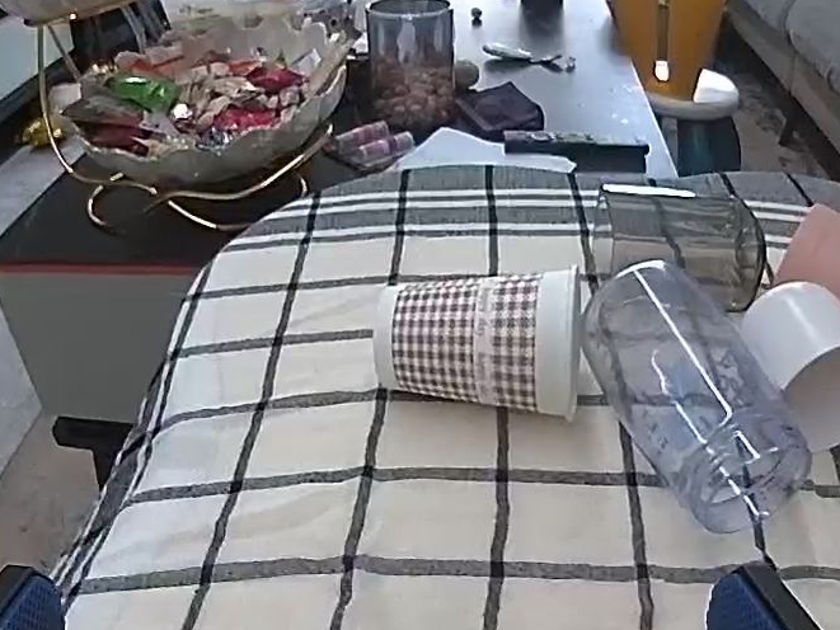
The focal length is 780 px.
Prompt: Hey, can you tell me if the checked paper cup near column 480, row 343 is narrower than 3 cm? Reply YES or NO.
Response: NO

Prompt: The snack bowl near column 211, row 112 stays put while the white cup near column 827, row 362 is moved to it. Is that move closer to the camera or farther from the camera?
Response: Farther

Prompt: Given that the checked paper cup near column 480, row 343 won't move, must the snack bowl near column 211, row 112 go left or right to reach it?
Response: Right

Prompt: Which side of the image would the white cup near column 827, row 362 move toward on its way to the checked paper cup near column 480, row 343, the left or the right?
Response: Left

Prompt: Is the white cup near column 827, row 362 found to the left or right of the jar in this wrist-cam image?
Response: Right

